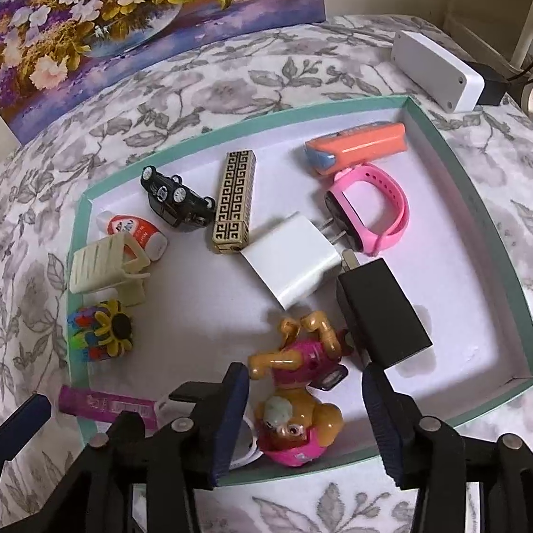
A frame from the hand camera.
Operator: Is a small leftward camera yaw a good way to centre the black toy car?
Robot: yes
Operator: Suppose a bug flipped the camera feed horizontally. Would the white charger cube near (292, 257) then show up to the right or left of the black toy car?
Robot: left
